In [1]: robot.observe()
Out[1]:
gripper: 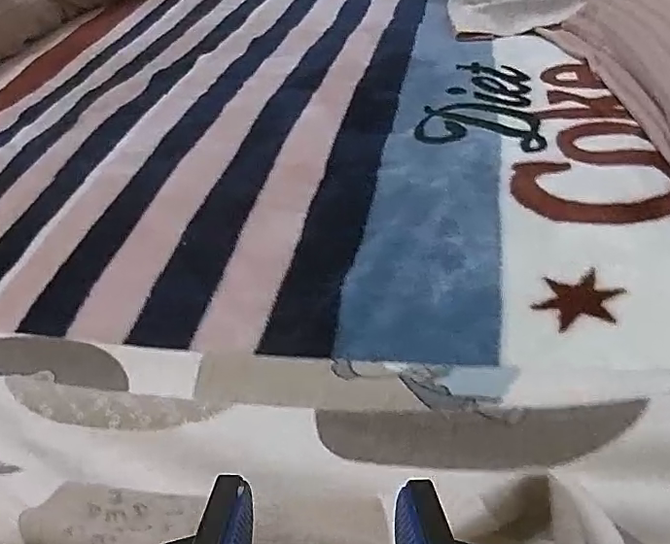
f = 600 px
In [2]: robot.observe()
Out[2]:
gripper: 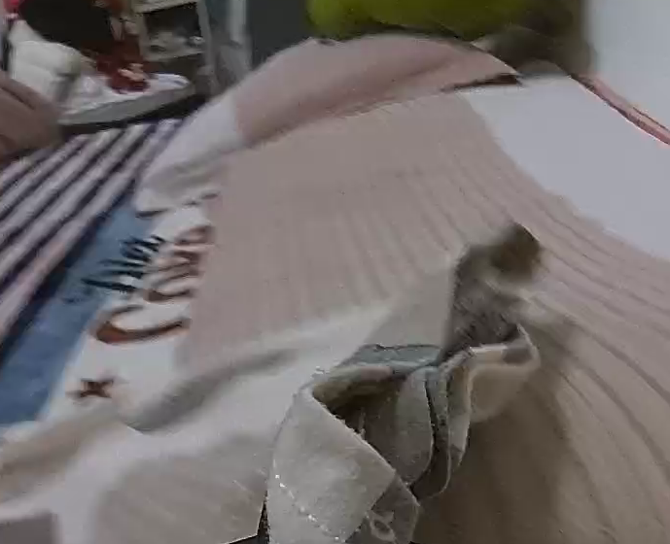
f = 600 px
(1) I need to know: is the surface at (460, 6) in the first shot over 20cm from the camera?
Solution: yes
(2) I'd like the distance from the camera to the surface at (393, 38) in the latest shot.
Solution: 63.4cm
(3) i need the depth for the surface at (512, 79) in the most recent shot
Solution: 57.3cm
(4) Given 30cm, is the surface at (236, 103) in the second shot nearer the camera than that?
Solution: no
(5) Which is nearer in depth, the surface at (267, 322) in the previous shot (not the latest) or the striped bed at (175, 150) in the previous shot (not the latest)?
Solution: the surface at (267, 322) in the previous shot (not the latest)
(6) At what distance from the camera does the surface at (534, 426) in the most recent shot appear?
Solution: 16.3cm
